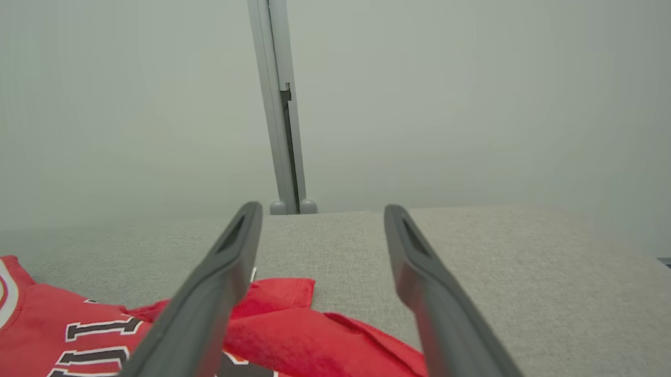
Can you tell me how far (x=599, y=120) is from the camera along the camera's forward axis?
24.15 inches

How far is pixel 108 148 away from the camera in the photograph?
0.680 metres

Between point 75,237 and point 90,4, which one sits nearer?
point 75,237

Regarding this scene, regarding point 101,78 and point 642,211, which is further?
point 642,211

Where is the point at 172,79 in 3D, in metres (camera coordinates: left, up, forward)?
(0.327, 0.218, 0.615)

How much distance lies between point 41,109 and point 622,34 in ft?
3.835

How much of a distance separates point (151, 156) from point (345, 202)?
450mm

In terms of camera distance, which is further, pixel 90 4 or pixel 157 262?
pixel 90 4

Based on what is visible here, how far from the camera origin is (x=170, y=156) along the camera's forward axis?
0.682m

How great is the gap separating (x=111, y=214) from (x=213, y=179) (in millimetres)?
297

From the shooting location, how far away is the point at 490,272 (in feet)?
0.947

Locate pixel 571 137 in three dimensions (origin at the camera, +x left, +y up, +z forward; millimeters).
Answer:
(-478, 103, 631)

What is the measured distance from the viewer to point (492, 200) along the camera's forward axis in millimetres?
698

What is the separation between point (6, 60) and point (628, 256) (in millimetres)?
1082

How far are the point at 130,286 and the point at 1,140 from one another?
28.86 inches

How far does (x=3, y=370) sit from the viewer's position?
0.184m

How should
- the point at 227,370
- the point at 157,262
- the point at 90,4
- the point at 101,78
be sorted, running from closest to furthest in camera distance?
the point at 227,370
the point at 157,262
the point at 90,4
the point at 101,78

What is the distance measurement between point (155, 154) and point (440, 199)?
2.117 feet

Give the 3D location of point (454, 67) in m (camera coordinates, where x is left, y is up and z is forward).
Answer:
(-0.223, 0.228, 0.590)

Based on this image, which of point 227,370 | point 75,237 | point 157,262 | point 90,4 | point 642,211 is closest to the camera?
point 227,370

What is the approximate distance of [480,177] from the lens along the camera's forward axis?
67.9 centimetres

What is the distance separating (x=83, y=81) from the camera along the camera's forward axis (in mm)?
621

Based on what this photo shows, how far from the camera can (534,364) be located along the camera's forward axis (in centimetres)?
20.2
